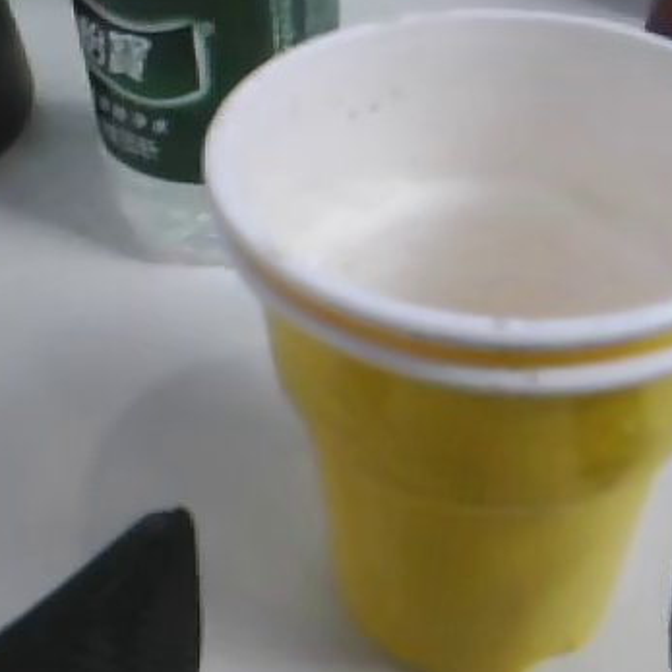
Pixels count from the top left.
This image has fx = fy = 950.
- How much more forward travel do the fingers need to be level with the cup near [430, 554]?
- 6 mm or so.
